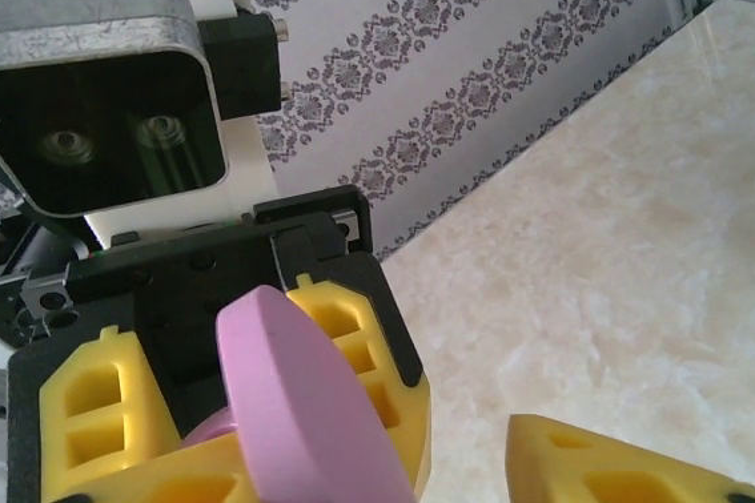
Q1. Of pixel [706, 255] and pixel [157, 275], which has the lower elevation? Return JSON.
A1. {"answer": "pixel [706, 255]"}

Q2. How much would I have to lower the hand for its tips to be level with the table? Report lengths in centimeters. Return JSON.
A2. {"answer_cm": 35}

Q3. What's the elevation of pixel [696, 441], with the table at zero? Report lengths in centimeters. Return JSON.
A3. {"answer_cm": 0}

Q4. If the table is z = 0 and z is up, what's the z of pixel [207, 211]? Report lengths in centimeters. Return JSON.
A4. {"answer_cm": 37}

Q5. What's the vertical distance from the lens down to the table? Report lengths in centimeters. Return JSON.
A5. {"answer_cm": 42}

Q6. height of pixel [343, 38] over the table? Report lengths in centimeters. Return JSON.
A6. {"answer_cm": 24}

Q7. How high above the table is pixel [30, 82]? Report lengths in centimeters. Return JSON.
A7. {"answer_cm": 42}

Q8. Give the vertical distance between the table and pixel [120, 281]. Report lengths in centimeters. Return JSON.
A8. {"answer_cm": 38}

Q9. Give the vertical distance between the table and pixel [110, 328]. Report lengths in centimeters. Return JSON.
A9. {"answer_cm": 38}

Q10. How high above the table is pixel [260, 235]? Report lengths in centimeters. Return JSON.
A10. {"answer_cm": 36}

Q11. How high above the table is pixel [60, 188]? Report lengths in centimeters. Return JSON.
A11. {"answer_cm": 40}

